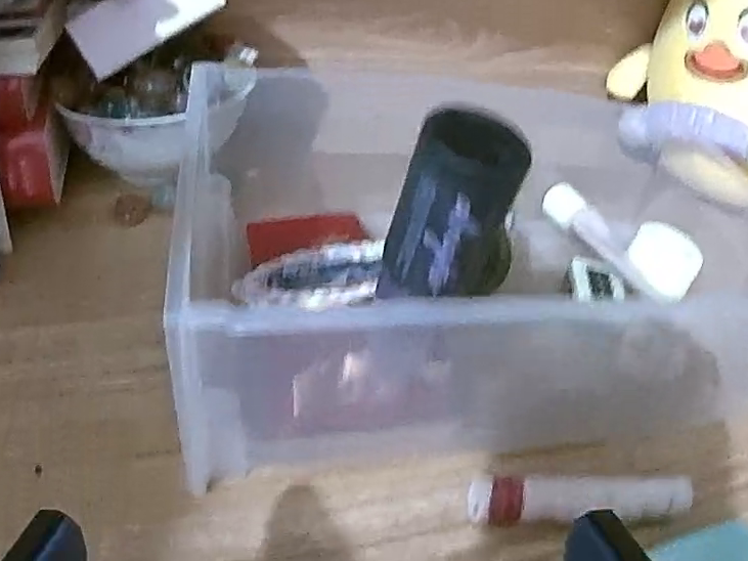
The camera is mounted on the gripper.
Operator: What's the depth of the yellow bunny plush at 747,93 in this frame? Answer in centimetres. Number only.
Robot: 29.6
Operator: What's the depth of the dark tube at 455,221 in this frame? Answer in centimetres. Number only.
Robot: 13.5
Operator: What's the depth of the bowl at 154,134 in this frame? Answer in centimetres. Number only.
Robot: 27.1
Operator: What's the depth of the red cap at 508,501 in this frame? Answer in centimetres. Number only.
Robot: 18.8
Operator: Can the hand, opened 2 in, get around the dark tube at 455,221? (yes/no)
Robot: yes
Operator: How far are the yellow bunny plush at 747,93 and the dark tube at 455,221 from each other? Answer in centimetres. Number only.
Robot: 30.5
